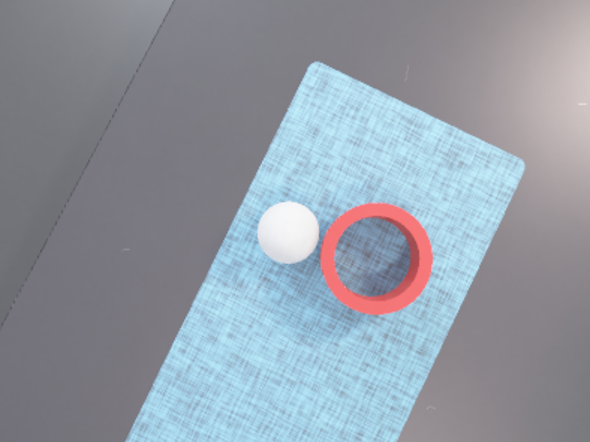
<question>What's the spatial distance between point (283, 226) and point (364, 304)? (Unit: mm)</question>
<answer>Approx. 99 millimetres</answer>
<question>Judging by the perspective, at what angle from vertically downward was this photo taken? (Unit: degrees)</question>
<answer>Approx. 2°</answer>
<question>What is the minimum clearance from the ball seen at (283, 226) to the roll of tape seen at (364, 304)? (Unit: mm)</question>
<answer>Approx. 5 millimetres</answer>
